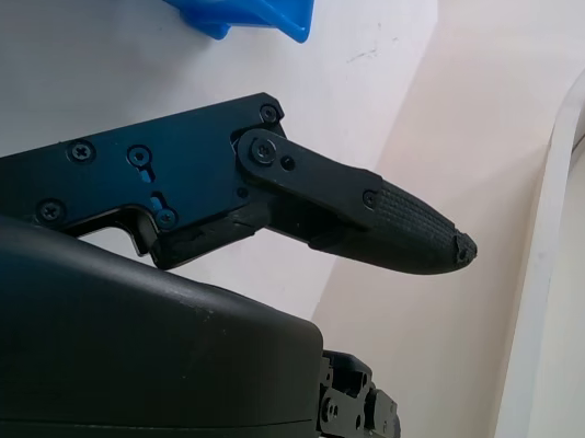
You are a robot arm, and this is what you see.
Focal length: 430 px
Q: Determine whether pixel x=109, y=73 or pixel x=574, y=228 is closer to the camera. Format: JSON
A: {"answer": "pixel x=109, y=73"}
Q: Give the depth of pixel x=475, y=58 relative to the camera. (in millimeters) Format: JSON
A: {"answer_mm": 1021}
Q: Depth-wise, pixel x=48, y=81 or pixel x=573, y=353: which comes first? Format: JSON
A: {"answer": "pixel x=48, y=81"}
Q: Depth of pixel x=426, y=119 from the viewer? (in millimeters) Format: JSON
A: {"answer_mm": 965}
Q: Work out how far pixel x=148, y=207 is from the camera's viewpoint. (in millimeters) Format: JSON
A: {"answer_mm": 80}
